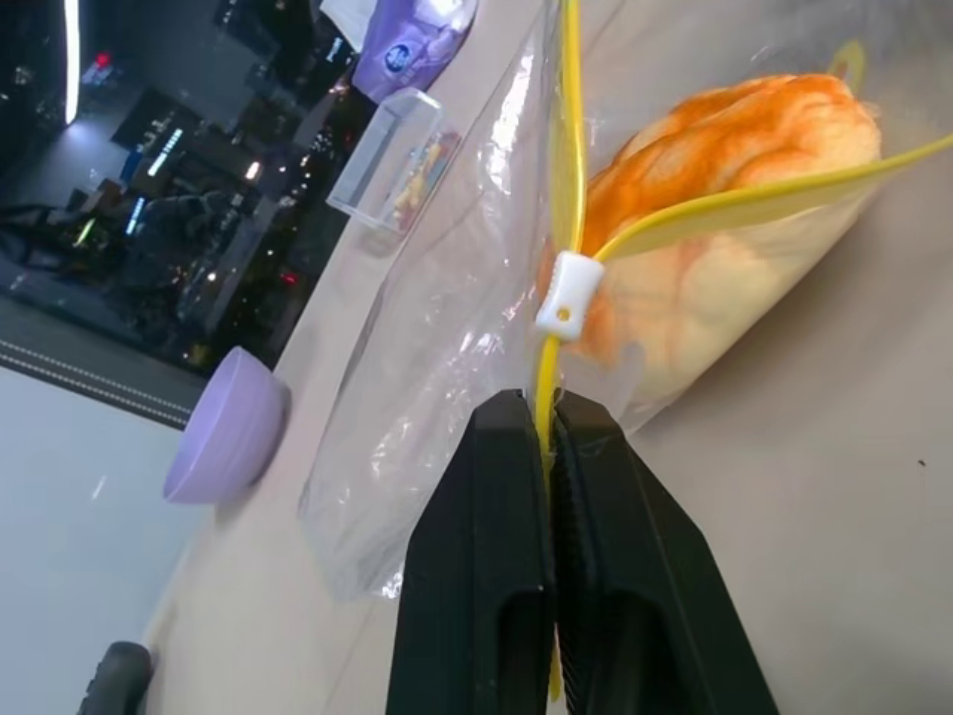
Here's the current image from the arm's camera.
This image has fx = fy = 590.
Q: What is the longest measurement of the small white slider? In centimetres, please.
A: It measures roughly 1.2 cm.
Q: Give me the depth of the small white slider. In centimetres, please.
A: It's 8.1 cm away.
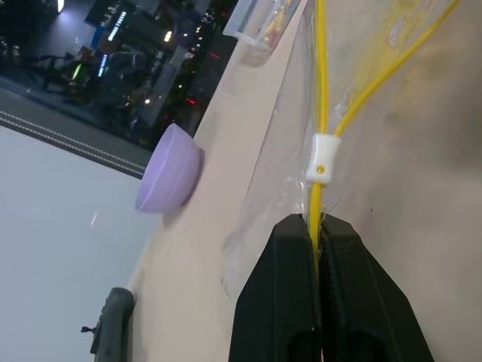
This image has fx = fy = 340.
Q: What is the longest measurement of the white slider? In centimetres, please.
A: It measures roughly 1.2 cm.
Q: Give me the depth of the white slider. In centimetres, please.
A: It's 8.3 cm away.
